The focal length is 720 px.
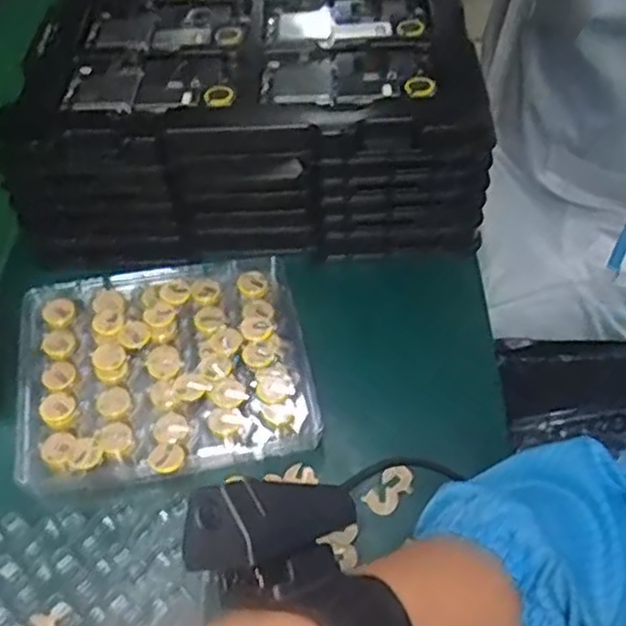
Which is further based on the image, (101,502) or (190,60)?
(190,60)

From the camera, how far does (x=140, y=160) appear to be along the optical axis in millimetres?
489

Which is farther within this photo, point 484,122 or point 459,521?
point 484,122

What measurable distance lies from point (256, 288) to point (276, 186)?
0.076 m

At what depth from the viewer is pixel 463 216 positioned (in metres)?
0.524

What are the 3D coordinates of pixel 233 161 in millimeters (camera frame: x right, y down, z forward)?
(-53, -101, 493)

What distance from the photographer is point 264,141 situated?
481mm

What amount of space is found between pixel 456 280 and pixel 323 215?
0.105 meters

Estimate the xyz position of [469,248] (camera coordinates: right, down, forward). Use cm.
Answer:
(11.4, -4.7, 53.0)

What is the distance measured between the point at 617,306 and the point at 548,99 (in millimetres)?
203

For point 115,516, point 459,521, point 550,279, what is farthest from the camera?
point 550,279

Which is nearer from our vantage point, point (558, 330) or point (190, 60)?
point (190, 60)

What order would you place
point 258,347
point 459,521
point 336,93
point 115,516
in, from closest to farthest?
point 459,521
point 115,516
point 258,347
point 336,93

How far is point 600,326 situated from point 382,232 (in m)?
0.278

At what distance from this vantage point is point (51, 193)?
19.56 inches

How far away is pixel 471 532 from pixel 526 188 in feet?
1.702

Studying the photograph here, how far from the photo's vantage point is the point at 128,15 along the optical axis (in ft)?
1.974

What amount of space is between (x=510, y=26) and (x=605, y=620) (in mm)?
561

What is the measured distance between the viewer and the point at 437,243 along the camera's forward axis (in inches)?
20.89

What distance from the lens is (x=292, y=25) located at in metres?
0.571

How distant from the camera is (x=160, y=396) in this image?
0.434m

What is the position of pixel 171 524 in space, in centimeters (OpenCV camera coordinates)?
(-7.8, 11.7, 39.5)

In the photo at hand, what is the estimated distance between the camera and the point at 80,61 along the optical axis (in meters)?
0.553
